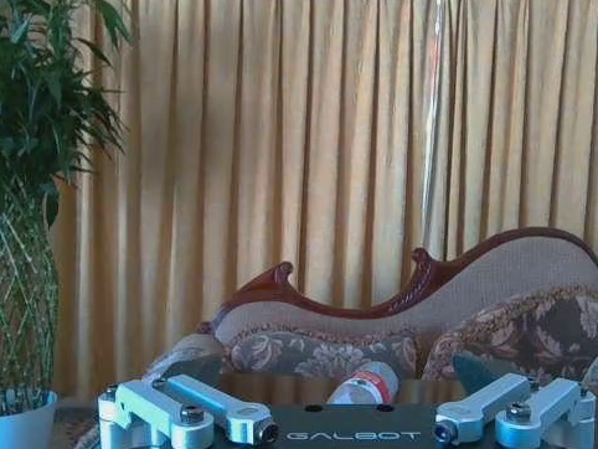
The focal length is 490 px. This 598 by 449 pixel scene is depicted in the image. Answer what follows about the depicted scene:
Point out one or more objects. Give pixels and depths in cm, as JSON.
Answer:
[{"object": "bottle", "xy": [364, 385], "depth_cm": 63.9}]

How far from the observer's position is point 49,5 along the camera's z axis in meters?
1.966

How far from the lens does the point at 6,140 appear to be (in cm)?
174.4

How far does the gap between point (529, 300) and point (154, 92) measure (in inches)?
78.88

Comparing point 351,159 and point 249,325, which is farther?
point 351,159

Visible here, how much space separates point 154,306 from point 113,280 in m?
0.247

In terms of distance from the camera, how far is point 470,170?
8.494 feet

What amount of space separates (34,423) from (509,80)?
2712 mm

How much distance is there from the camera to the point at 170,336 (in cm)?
257.4

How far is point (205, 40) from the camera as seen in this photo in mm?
2541

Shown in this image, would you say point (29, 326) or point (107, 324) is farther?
point (107, 324)

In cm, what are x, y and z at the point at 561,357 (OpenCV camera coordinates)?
(94.3, 47.9, 170.1)

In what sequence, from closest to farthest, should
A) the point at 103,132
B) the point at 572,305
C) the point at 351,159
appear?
the point at 572,305
the point at 103,132
the point at 351,159

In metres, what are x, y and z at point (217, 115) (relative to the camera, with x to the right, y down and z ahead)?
(-0.415, -0.554, 2.552)

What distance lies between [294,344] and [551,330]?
0.934m

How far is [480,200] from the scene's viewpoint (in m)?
2.603

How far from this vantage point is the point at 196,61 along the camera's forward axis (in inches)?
100.08

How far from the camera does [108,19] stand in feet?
6.922
